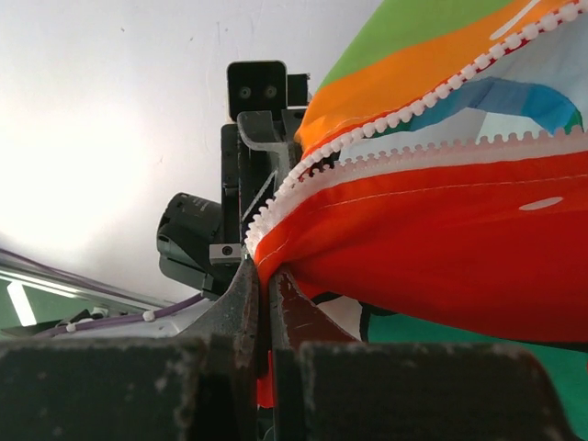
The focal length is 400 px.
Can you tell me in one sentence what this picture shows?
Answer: A dark gripper is at the edge of a colourful piece of fabric with an open zipper, with another black mechanical device behind it and a pale surface in the background.
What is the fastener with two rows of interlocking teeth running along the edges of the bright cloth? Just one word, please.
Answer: Zipper
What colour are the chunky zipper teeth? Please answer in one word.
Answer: White
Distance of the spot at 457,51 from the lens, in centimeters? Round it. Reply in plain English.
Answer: Relative to the camera, the spot at 457,51 sits at a depth of 12 cm.
